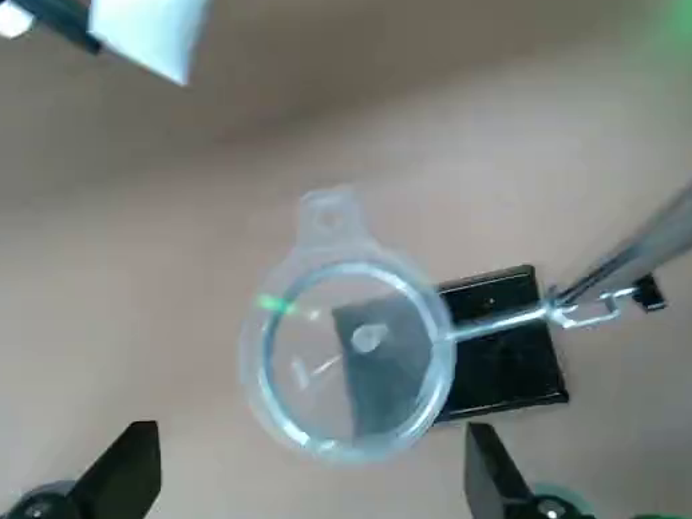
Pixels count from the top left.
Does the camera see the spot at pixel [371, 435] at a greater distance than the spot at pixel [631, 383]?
No.
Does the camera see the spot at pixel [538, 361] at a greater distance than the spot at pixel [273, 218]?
No.
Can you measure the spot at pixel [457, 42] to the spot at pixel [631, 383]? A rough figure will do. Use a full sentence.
In the real scene, the spot at pixel [457, 42] and the spot at pixel [631, 383] are separated by 40 cm, point to point.
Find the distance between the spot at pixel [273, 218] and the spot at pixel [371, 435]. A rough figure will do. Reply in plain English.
Straight-line distance, the spot at pixel [273, 218] to the spot at pixel [371, 435]: 41 cm.
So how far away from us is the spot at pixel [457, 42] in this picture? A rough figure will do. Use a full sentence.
The distance between the lens and the spot at pixel [457, 42] is 58 cm.
